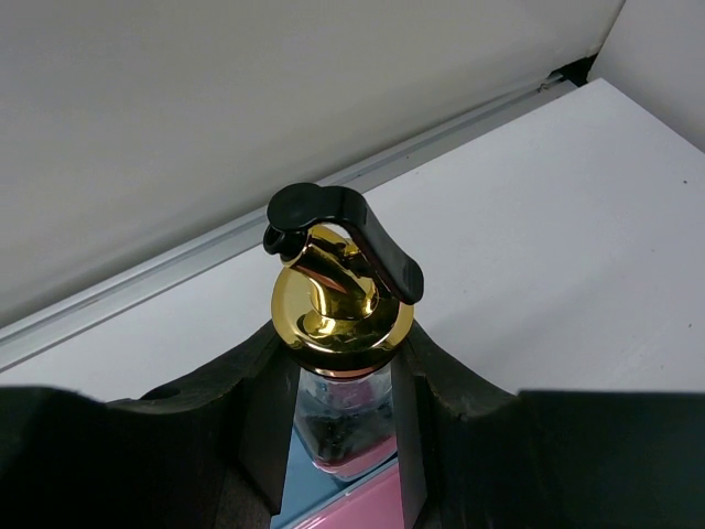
Prompt: From where this photo was taken, how far away is the surface at column 83, row 162 in centimeters?
Response: 31.8

Prompt: I need to know if the surface at column 313, row 267 is closer than 17 cm to the camera. Return a boolean.
Response: true

Prompt: From this vantage point, how far off is the surface at column 144, row 365 in centimeters?
Response: 36.9

Prompt: Depth estimate for the surface at column 671, row 108, please. Measure in centimeters.
Response: 51.1

Prompt: In terms of distance from the camera, by what margin does the surface at column 599, row 294 exceed the surface at column 294, row 481 in centimeters?
Response: 8.7

Prompt: how far between the surface at column 144, row 365 and the surface at column 294, row 481
Measure in centimeters.
Response: 16.4

